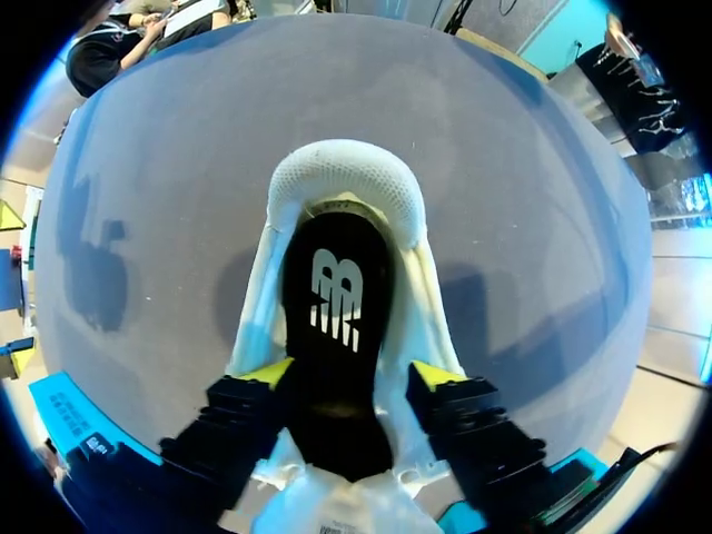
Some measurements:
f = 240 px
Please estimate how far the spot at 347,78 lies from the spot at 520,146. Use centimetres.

Roughly 19.2 centimetres.

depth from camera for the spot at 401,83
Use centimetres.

It's roughly 17.3 centimetres from the lens.

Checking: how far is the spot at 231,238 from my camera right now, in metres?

I'd estimate 0.168 metres.

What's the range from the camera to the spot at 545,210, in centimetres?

The depth is 18.2 centimetres.

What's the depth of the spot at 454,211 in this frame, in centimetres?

Roughly 17.6 centimetres.

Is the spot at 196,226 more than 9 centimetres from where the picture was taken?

yes

